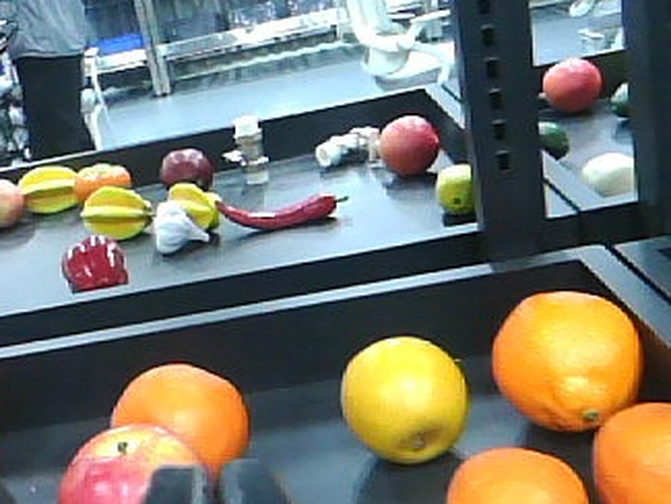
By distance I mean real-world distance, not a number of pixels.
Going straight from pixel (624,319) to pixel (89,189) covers 93.9 centimeters.
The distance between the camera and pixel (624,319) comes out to 70.4 centimeters.
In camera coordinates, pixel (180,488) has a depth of 10.8 centimeters.
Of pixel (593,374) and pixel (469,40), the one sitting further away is pixel (469,40).
